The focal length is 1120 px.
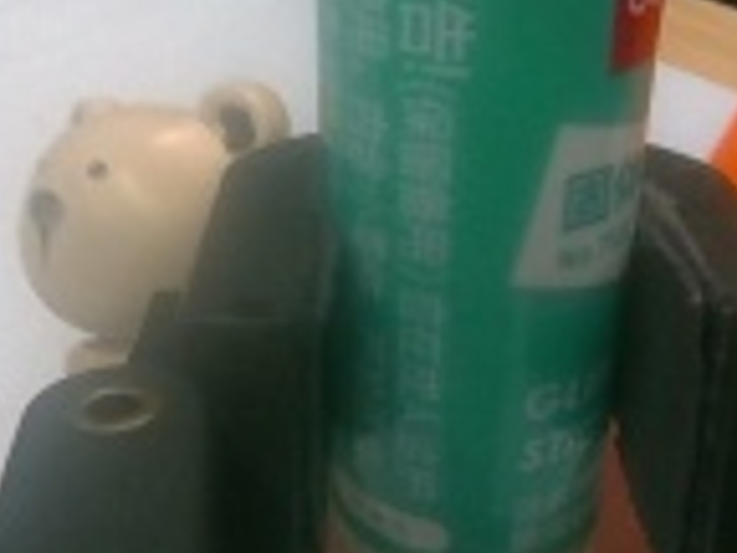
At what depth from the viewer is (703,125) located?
31.6 centimetres

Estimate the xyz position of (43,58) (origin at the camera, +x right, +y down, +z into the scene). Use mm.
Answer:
(-95, -64, 324)

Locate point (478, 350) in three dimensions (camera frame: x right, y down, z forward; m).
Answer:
(0.008, 0.005, 0.081)

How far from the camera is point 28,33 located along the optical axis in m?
0.334

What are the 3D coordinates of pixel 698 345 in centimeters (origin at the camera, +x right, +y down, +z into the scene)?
(2.2, 0.4, 7.3)

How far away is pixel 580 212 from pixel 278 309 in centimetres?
2.2

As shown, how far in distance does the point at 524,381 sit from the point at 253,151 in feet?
0.115

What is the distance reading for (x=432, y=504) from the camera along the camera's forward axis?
0.086 meters

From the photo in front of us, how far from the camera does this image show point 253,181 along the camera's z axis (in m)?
0.096

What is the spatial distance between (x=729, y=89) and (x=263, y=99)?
0.861 ft

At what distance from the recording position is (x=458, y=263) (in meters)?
0.079

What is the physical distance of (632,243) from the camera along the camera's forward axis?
0.084 metres

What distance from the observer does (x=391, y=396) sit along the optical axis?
0.278 ft

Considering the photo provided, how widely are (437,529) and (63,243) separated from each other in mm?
45

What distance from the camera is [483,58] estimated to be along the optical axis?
73 millimetres

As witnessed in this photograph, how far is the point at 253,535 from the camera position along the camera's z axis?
0.077 m
